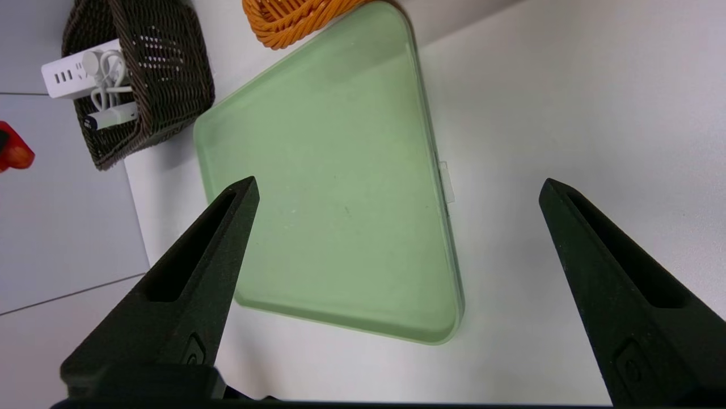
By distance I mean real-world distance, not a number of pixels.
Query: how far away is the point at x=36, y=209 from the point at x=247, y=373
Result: 539 millimetres or so.
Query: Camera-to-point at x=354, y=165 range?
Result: 328 millimetres, roughly.
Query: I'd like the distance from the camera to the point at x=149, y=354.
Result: The camera is 62 millimetres from the point at x=149, y=354.
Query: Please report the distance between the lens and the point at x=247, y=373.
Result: I'd say 569 millimetres.
